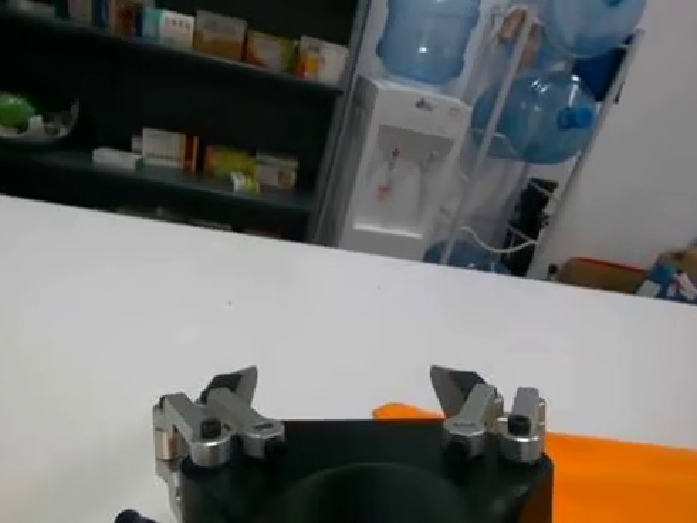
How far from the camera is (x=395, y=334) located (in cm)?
35.2

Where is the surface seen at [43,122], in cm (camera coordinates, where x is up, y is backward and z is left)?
(43.0, -140.4, 94.9)

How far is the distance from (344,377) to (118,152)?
139.7cm

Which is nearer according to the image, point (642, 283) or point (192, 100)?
point (192, 100)

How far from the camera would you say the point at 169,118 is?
1.559m

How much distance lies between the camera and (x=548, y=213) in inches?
69.10

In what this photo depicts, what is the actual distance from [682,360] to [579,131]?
1075mm

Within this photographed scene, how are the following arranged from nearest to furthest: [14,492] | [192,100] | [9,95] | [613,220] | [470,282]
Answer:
[14,492] < [470,282] < [9,95] < [192,100] < [613,220]

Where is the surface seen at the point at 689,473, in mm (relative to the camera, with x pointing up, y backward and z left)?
(-125, -283, -201)

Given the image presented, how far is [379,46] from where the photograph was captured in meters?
1.382

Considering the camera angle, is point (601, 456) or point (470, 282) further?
point (470, 282)

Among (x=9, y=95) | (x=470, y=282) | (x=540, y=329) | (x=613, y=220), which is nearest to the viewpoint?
(x=540, y=329)

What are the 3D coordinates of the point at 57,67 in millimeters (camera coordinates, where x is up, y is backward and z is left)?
(614, -1437, 924)

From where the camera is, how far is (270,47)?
144.3 cm

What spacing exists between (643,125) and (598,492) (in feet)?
6.540

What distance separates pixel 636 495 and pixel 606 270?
2.042 metres

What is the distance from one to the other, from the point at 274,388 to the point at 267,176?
4.521 ft

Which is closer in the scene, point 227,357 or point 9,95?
point 227,357

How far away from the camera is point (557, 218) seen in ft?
5.257

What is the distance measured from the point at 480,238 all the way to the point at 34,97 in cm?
169.7

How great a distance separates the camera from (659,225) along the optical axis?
2.076 m

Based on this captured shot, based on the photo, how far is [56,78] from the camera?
4.759 feet

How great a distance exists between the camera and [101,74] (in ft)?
4.814
